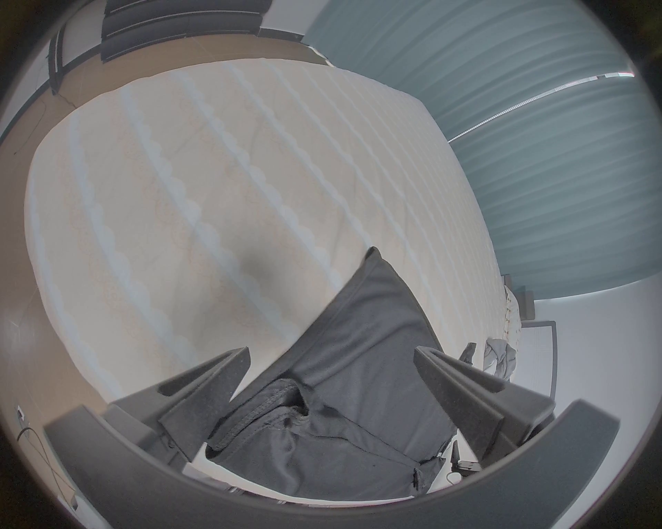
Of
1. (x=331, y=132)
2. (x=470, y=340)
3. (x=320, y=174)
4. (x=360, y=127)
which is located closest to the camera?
(x=320, y=174)

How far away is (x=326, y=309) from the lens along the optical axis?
0.626 feet

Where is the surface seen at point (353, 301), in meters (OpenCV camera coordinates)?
(0.027, 0.044, 0.208)

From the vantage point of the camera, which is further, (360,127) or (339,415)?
(360,127)

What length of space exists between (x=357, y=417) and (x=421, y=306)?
8.24 inches

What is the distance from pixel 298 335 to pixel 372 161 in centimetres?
30.6

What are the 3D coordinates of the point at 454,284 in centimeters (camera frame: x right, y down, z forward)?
(32.0, 5.0, 40.3)

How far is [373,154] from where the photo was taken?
0.986 ft

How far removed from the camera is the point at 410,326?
0.262 metres

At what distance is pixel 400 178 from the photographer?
0.336 m

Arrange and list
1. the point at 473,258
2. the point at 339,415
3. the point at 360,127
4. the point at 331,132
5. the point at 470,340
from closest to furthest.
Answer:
the point at 339,415 → the point at 331,132 → the point at 360,127 → the point at 470,340 → the point at 473,258

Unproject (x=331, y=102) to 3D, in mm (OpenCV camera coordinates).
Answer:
(2, -312, 269)

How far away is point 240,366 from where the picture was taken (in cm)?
8.3

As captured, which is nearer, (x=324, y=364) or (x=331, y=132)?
(x=324, y=364)

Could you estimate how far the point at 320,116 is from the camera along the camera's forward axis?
0.245m

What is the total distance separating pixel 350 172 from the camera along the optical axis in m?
0.254

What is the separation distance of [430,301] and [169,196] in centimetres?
41.2

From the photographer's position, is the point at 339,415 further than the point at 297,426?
Yes

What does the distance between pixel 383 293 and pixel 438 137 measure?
0.922 meters

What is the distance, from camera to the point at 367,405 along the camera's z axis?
0.641 feet

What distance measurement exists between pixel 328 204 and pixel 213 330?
18.4 centimetres

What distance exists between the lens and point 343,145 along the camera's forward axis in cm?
26.0

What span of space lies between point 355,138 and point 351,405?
41.3 cm
